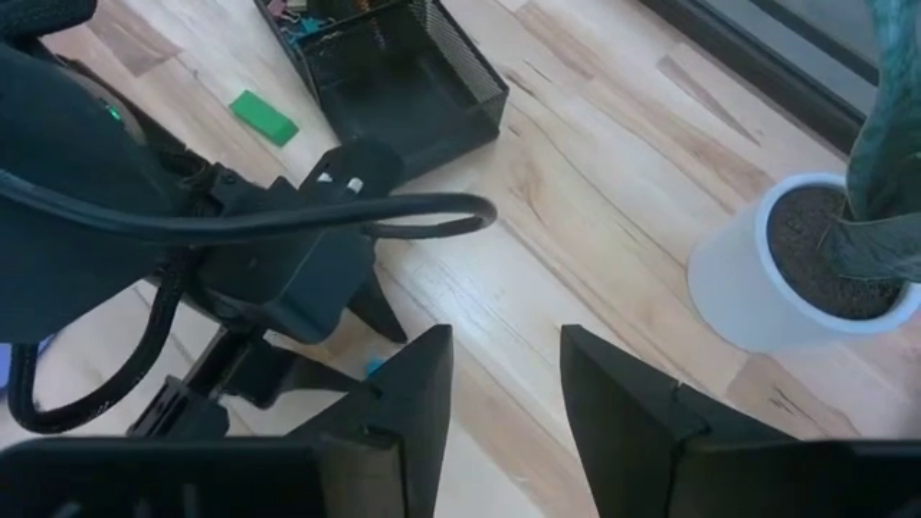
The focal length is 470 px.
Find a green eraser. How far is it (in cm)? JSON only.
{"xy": [265, 118], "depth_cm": 33.4}
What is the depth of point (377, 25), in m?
0.329
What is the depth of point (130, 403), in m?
0.269
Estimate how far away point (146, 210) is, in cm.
12.7
